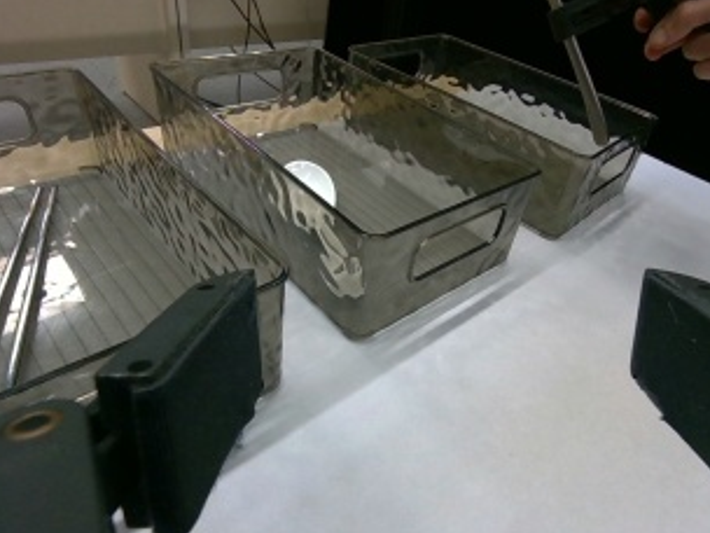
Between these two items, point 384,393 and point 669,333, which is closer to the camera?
point 669,333

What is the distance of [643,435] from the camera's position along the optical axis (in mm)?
259

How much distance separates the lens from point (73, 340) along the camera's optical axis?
0.277 m

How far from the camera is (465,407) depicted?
0.267 meters

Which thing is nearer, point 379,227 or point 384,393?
point 384,393

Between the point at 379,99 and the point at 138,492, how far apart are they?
15.81 inches

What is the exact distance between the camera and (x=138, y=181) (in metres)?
0.341

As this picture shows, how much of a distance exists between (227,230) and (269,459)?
11.0 centimetres

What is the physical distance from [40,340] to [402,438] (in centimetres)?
19.1

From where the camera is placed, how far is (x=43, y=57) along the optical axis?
1.340 meters

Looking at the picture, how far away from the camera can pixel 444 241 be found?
379mm

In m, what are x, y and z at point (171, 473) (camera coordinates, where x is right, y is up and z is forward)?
(-0.023, -0.026, 0.067)

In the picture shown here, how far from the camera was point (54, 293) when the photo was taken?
0.994 ft

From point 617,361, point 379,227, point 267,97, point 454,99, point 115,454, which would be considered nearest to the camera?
point 115,454

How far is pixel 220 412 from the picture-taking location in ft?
0.263

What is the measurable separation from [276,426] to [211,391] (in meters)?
0.183

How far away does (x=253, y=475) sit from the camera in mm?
230

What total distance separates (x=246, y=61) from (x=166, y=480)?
42.2cm

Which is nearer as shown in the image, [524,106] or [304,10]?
[524,106]

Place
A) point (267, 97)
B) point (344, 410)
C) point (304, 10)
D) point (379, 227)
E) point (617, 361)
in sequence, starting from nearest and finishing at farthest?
point (344, 410) → point (617, 361) → point (379, 227) → point (267, 97) → point (304, 10)

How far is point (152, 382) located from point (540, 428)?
0.241 metres

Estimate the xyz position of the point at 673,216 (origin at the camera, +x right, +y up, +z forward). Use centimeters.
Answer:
(30.4, 4.8, 45.2)

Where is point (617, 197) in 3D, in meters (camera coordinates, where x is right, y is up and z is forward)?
(0.256, 0.067, 0.467)
